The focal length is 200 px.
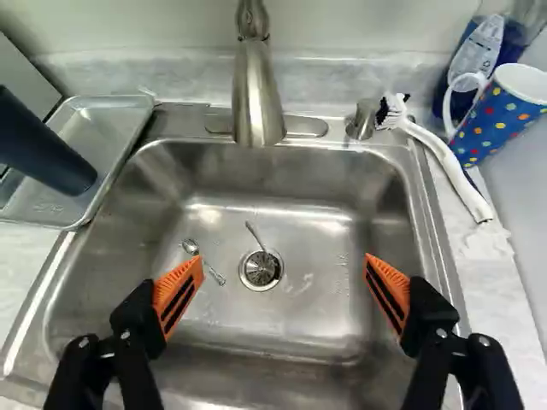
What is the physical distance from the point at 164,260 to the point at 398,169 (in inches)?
22.15

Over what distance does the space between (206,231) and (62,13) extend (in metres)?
0.523

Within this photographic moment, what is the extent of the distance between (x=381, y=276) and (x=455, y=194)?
0.308 m

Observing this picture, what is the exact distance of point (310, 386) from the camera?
0.338 metres

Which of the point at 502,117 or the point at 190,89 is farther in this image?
the point at 190,89

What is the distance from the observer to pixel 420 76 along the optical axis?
386 millimetres

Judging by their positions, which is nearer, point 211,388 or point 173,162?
point 211,388

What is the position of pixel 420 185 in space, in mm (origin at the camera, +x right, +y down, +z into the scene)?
(244, -47, 356)

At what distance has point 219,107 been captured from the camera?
0.463 meters

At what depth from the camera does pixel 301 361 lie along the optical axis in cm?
39.7

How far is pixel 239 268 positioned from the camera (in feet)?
1.700

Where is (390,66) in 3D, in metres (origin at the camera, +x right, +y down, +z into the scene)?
(0.204, -0.276, 0.380)

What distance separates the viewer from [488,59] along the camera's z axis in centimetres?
28.2

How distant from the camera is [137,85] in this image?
45.6 cm

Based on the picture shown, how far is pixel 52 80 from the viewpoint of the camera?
1.497ft

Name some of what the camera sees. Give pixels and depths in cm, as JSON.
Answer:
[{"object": "sink", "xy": [299, 320], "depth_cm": 45.8}, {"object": "drain", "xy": [261, 269], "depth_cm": 51.6}, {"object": "blue dotted mug", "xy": [503, 112], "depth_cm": 26.1}, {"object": "white brush", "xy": [444, 163], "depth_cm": 35.5}, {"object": "tray", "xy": [107, 124], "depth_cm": 45.4}]

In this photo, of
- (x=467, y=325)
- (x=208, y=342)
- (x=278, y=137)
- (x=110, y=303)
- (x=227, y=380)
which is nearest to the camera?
(x=278, y=137)

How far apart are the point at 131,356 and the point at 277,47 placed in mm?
495
